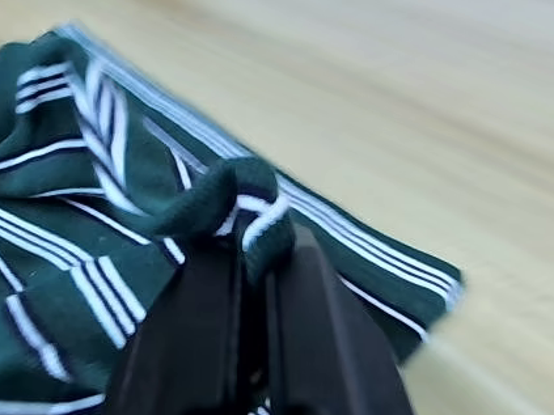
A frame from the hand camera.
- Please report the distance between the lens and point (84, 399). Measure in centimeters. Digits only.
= 10.0
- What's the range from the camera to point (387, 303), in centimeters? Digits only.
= 13.5
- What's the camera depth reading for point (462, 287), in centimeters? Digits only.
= 14.9
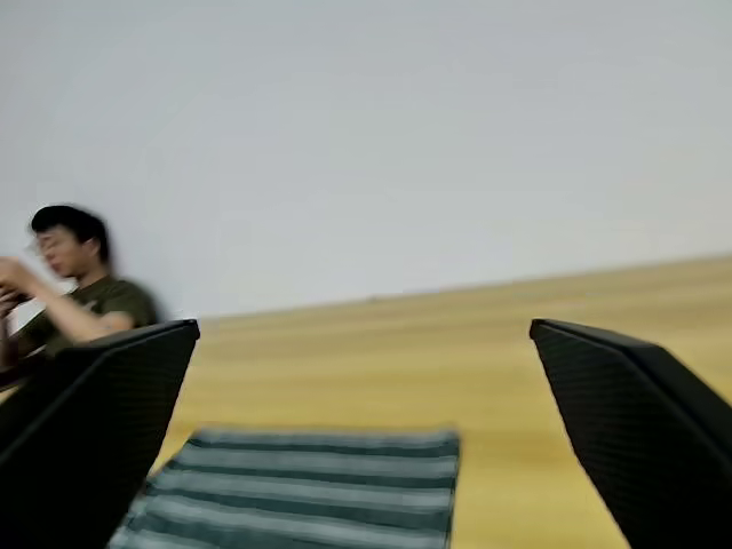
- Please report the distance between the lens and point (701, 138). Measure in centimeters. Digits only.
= 55.7
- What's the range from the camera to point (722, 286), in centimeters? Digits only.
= 45.4
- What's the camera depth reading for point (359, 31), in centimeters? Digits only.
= 66.1
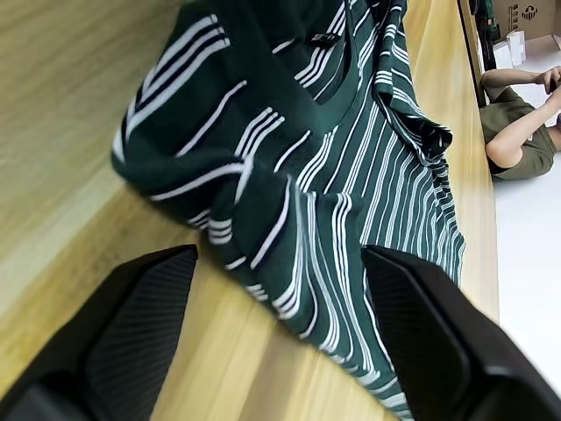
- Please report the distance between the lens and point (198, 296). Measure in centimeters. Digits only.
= 9.2
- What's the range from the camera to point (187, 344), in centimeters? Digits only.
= 8.9
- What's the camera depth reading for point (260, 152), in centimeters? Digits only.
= 11.4
